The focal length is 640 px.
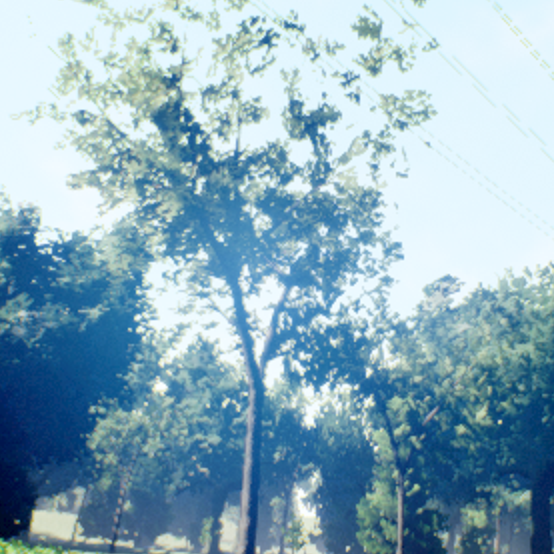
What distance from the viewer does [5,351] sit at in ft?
123

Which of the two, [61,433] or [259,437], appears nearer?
[259,437]

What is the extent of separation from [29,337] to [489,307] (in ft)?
166

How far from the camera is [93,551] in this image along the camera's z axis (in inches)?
3095

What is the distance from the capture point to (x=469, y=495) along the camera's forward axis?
78.6 m

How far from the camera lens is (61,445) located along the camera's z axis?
135 ft

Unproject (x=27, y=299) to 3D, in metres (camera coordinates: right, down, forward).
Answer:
(-16.67, 1.47, 45.08)

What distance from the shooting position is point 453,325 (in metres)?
76.4

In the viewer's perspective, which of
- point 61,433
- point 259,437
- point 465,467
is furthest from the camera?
point 465,467

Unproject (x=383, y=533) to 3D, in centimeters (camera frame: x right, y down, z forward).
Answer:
(1259, 2965, 7411)

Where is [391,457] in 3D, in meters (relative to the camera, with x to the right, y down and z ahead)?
(13.74, 21.22, 75.10)

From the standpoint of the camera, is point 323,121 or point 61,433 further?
point 61,433

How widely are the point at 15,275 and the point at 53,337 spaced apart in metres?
6.20

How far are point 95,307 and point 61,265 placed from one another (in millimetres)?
3803

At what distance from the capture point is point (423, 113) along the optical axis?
21.4m

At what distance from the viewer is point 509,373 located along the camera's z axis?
205 ft

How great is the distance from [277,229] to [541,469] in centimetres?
6129

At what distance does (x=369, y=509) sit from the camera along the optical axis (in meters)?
75.6

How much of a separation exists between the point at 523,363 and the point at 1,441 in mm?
46798

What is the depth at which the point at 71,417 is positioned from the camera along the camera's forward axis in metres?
41.6

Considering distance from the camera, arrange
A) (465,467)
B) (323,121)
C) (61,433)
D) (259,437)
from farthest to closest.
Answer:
(465,467) → (61,433) → (259,437) → (323,121)

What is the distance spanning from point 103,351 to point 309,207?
82.1 ft
